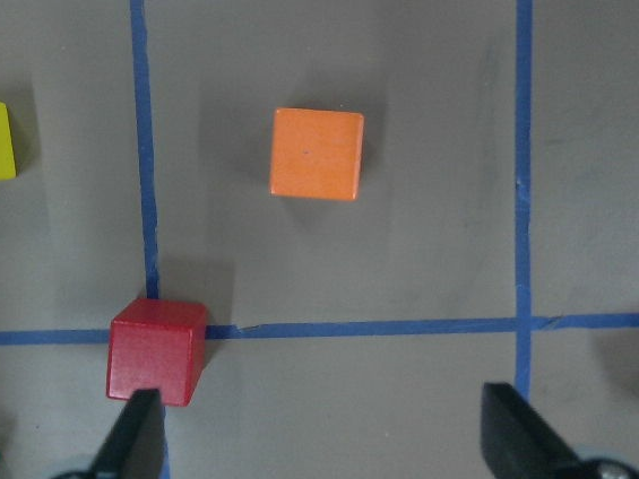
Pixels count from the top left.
Question: on the wrist cam picture how far up or down is the orange block located at (316, 142) from where the fingers aim
Answer: Up by 3in.

Question: Verify: TCP axis passes within 1.7in of the red block located at (157, 334). Reply YES or NO.
Answer: NO.

Question: Going 4in along the direction the fingers point: short of the orange block located at (316, 142) still? Reply YES or NO.
Answer: YES.

